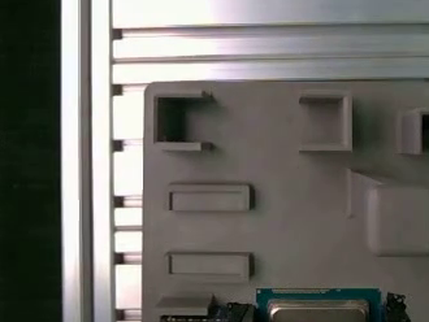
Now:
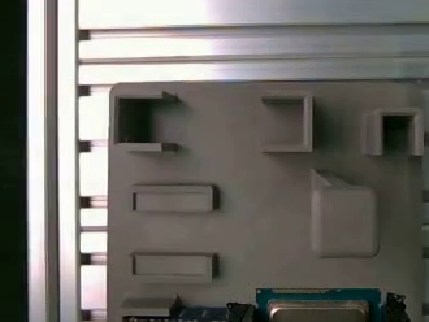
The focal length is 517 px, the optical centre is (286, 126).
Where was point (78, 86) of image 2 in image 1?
[112, 85]
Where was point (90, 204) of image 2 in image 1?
[123, 203]
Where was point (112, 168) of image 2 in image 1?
[147, 167]
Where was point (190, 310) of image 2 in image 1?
[226, 310]
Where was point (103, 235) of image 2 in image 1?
[138, 235]
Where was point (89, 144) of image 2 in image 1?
[121, 144]
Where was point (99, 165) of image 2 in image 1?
[133, 164]
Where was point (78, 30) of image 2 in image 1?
[112, 29]
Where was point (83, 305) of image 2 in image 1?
[118, 305]
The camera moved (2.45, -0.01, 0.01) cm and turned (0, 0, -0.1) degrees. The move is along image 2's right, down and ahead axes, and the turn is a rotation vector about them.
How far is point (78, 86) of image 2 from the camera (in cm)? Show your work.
In image 1: (112, 85)
Lens distortion: small
Without the rotation = (112, 85) rotated by (0, 0, 0.1) degrees = (112, 85)
Shift in x = 112 - 78 = 34 px
Pixels from centre = 112 - 286 = -174 px
Depth = (focal length × move right - pixels from centre × move ahead) / shift = (517 × 2.45 - (-174) × 0.01) / 34 = (1266.65 - (-1.74)) / 34 = 1268.39 / 34 = 37.3 cm
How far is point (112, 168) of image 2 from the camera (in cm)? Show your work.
In image 1: (147, 167)
Lens distortion: small
Without the rotation = (147, 167) rotated by (0, 0, 0.1) degrees = (147, 167)
Shift in x = 147 - 112 = 35 px
Pixels from centre = 147 - 286 = -139 px
Depth = (focal length × move right - pixels from centre × move ahead) / shift = (517 × 2.45 - (-139) × 0.01) / 35 = (1266.65 - (-1.39)) / 35 = 1268.04 / 35 = 36.2 cm
